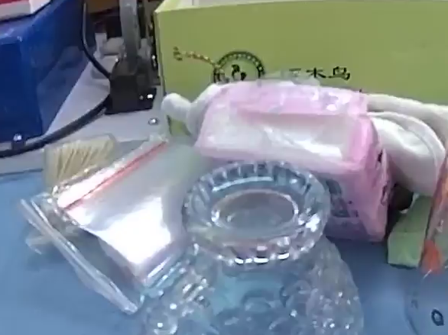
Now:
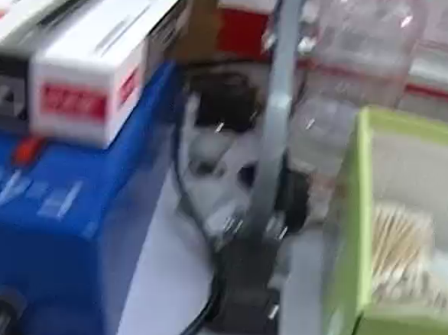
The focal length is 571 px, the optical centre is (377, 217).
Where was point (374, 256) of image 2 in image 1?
hidden
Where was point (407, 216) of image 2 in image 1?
hidden
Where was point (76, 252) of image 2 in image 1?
[13, 53]
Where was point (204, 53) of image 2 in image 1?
[108, 3]
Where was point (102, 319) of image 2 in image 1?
[34, 103]
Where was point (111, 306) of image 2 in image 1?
[41, 100]
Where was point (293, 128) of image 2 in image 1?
hidden
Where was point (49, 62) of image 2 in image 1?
out of view
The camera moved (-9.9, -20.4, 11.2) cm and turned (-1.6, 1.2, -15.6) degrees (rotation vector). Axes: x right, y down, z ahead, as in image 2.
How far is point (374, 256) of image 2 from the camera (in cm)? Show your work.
Same point in image 1: hidden, so can't triangulate
Depth by eye ≈ 31.8 cm
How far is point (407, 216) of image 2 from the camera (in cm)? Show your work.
Same point in image 1: hidden, so can't triangulate
Depth by eye ≈ 34.9 cm
